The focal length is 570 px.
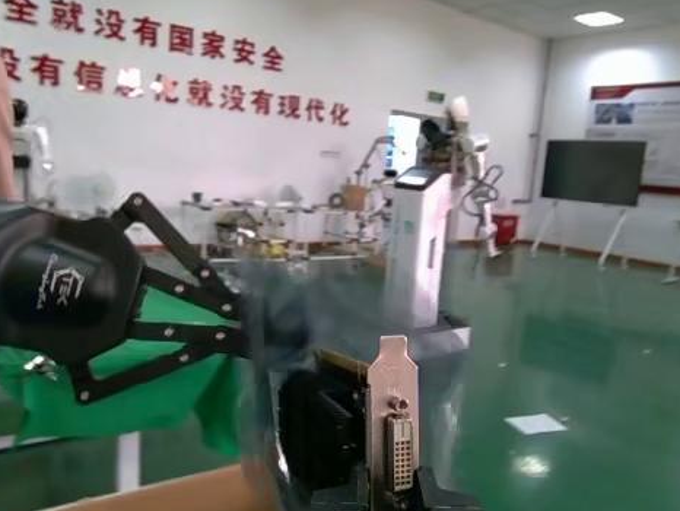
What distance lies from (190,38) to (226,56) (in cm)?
39.5

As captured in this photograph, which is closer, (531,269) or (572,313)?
(572,313)

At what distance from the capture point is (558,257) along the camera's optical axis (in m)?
7.957

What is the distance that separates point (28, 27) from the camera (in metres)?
5.308

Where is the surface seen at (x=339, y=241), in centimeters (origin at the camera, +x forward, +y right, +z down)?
(636.8, -0.4, -15.0)

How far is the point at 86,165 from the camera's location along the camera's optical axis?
18.589 feet

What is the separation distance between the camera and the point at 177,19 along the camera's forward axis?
19.191ft

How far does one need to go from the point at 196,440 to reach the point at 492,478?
1.237 meters

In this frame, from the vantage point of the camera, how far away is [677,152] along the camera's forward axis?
6865mm

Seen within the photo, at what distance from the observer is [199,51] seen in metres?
5.980

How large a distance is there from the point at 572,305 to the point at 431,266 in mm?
2763

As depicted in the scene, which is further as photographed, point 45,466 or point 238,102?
point 238,102

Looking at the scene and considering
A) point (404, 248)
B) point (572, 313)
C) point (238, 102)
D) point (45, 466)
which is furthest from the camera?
point (238, 102)

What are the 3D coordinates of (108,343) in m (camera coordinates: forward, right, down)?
(0.297, -0.119, 0.046)

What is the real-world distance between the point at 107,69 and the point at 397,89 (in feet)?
10.701

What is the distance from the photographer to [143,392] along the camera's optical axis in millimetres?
1371

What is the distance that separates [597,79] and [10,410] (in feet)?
25.115

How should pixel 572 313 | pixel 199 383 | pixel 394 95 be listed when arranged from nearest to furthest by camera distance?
pixel 199 383 < pixel 572 313 < pixel 394 95

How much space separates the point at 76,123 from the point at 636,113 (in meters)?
6.575

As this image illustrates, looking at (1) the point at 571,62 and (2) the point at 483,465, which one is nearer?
(2) the point at 483,465

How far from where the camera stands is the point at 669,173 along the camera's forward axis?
22.754ft

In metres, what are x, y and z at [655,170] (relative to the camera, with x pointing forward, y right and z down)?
(7.050, 3.978, -1.075)

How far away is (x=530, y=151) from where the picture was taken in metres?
8.029
